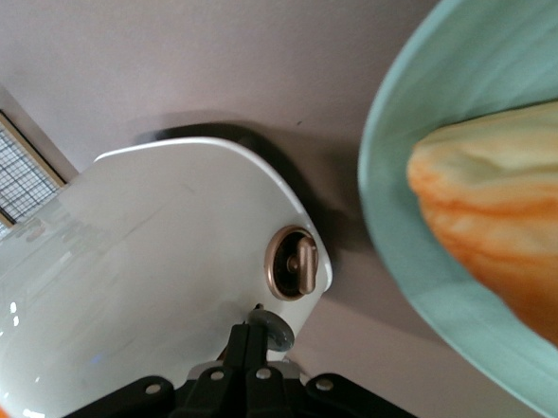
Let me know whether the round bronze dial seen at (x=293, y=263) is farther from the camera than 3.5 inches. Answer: yep
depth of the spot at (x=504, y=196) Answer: The distance from the camera to the spot at (x=504, y=196) comes out to 3.5 inches.
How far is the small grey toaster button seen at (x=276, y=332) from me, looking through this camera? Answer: From where the picture was taken, the small grey toaster button seen at (x=276, y=332) is about 6.2 inches away.
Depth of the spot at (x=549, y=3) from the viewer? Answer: The distance between the lens and the spot at (x=549, y=3) is 3.2 inches.
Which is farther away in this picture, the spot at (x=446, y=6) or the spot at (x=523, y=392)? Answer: As for the spot at (x=446, y=6) and the spot at (x=523, y=392), the farther away is the spot at (x=523, y=392).
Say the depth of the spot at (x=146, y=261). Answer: In camera coordinates, the spot at (x=146, y=261) has a depth of 6.4 inches.
